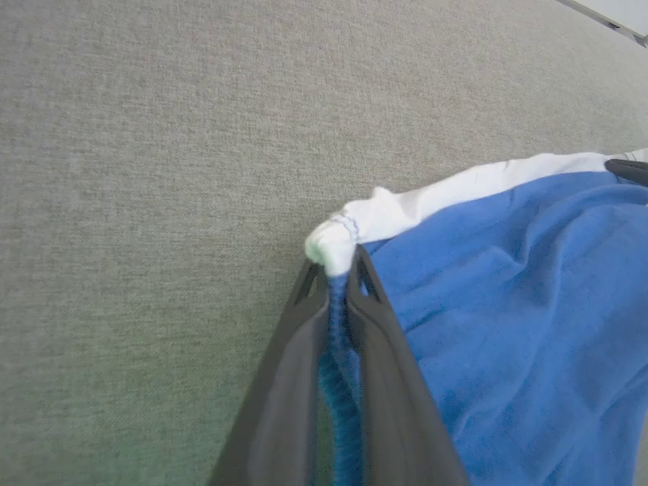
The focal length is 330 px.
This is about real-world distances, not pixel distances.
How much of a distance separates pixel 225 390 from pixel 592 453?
6.23 inches

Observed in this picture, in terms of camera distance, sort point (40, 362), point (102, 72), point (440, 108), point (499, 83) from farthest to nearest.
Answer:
1. point (499, 83)
2. point (440, 108)
3. point (102, 72)
4. point (40, 362)

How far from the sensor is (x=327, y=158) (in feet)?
0.479

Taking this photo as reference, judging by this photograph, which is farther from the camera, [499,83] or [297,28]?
[499,83]

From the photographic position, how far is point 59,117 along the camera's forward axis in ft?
0.369

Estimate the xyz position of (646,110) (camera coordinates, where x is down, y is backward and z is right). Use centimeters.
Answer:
(-12.6, -29.5, 30.7)

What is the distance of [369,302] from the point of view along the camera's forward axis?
0.080 meters

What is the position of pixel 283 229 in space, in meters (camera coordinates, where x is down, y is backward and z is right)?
(-0.006, -0.131, -0.016)

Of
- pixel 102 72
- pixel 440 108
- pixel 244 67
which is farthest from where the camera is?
pixel 440 108

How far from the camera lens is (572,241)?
0.524ft

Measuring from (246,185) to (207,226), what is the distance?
0.073 feet

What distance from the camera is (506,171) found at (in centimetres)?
18.0

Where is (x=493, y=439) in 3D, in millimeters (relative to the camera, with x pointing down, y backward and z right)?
(74, -124, 64)

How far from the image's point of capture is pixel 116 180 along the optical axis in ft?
0.375

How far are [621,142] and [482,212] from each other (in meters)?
0.198

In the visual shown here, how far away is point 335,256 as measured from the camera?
0.294 feet

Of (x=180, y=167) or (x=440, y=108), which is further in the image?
(x=440, y=108)

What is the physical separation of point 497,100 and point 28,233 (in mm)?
244

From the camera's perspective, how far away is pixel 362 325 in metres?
0.077

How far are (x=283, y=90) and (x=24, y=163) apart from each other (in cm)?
10.1

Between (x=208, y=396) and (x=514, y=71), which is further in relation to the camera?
(x=514, y=71)

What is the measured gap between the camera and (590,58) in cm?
28.6

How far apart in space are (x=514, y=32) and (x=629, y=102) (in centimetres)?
14.2
